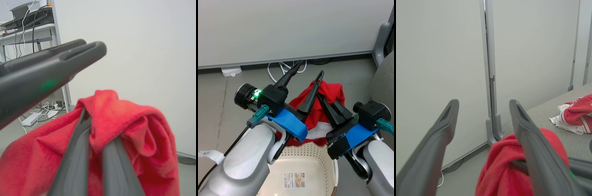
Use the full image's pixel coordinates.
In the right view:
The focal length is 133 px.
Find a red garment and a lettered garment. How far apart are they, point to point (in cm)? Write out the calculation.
Red garment: at (502, 169), depth ≈ 8.8 cm
Lettered garment: at (589, 114), depth ≈ 41.4 cm
Gap across the image ≈ 31.1 cm
Depth gap = 41.4 − 8.8 = 32.6 cm
Total distance = √(gap across the image² + depth gap²) = √(31.1² + 32.6²) = 45.1 cm
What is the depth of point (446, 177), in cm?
72.9
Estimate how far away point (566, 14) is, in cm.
110.0
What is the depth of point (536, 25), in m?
0.910
